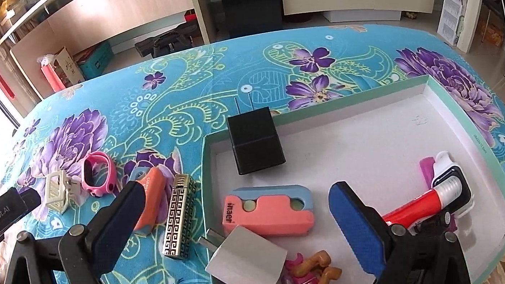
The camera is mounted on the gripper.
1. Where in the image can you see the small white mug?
No small white mug in view, so I can't say.
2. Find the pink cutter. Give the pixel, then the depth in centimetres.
column 267, row 209, 15.6 cm
